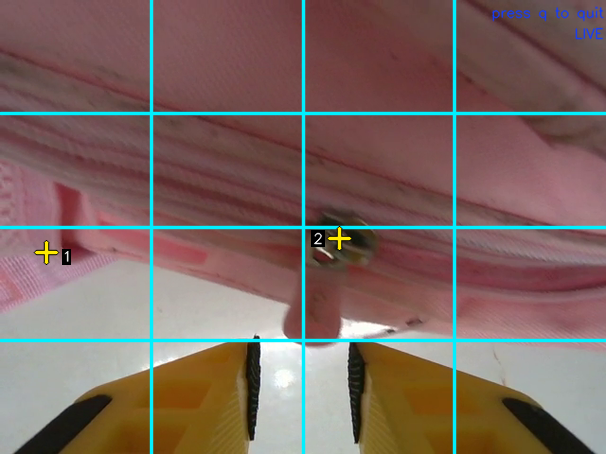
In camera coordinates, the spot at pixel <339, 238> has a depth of 4.3 inches.
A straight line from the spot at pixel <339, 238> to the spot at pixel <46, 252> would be 4.1 inches long.
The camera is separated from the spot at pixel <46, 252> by 5.2 inches.
